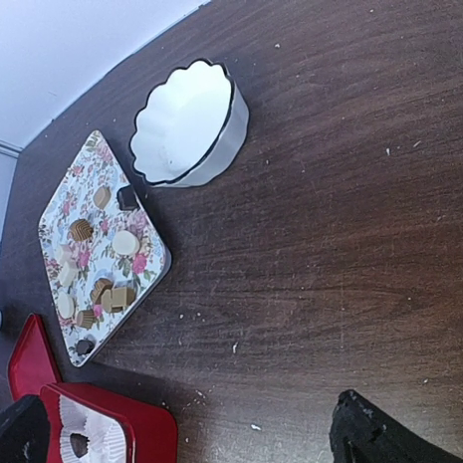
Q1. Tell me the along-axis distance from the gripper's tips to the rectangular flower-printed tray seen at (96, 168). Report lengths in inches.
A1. It's 16.8in.

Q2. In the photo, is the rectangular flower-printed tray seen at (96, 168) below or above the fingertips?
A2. The rectangular flower-printed tray seen at (96, 168) appears above the fingertips in the photo.

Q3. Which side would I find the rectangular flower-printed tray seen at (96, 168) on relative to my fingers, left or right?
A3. Left, no doubt.

